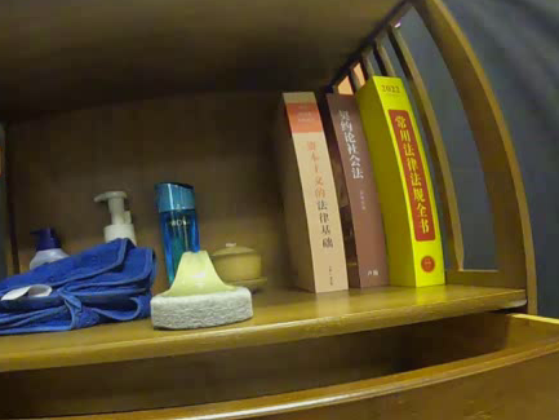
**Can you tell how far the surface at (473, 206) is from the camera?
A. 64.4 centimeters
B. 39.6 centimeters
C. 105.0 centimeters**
C

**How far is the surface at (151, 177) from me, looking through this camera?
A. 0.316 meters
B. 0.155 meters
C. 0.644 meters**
C

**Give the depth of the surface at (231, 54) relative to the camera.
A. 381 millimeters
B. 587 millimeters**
B

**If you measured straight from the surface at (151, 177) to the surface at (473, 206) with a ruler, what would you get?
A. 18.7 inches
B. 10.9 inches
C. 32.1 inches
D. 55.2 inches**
C

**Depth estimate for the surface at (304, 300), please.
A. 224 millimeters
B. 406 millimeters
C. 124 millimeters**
B

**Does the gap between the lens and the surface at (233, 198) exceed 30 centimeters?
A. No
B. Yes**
B

